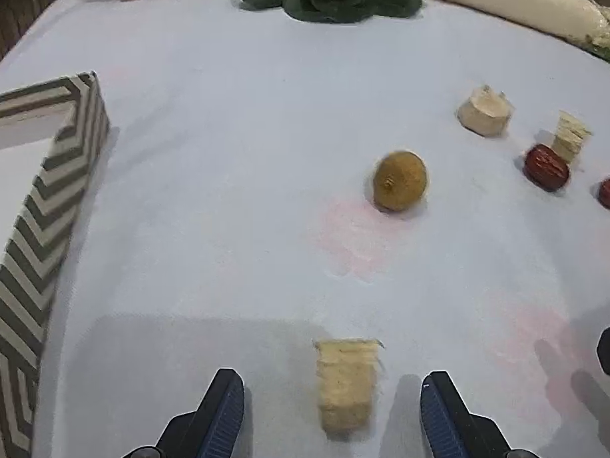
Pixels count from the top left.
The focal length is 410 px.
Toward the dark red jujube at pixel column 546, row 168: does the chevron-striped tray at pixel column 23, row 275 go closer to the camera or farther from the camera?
farther
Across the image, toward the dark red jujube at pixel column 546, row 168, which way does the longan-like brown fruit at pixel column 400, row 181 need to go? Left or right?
right
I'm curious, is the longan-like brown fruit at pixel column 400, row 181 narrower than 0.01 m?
no
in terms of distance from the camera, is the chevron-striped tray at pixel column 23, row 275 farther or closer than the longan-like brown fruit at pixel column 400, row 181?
closer
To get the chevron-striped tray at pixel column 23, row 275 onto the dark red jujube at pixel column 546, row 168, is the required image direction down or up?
up
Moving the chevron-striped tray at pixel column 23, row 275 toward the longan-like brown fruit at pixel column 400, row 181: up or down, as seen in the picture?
up
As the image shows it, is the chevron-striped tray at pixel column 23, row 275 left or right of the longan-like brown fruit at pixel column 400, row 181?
left
